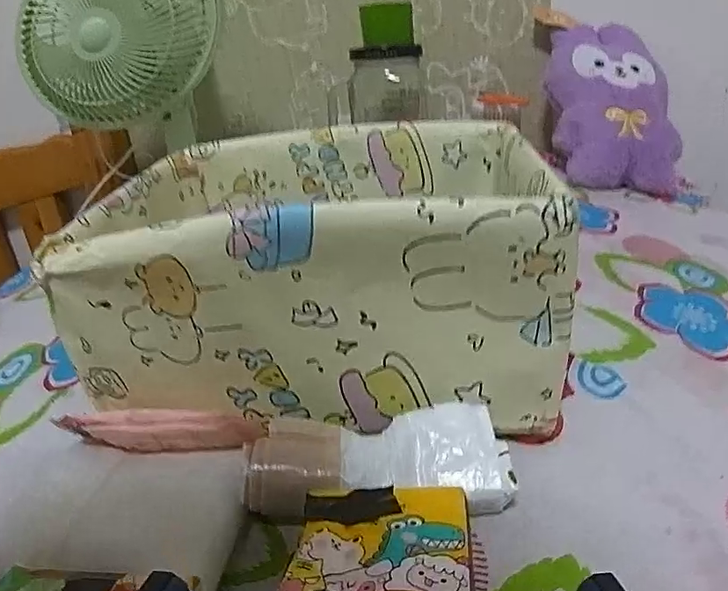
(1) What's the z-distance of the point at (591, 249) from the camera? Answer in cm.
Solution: 36.3 cm.
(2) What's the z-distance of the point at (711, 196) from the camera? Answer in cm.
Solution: 60.8 cm.
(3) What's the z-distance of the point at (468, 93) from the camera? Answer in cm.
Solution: 62.3 cm.
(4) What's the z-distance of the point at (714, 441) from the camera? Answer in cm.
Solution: 18.9 cm.
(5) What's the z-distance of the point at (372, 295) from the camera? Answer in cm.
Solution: 17.6 cm.
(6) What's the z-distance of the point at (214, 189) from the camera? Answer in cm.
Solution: 31.5 cm.
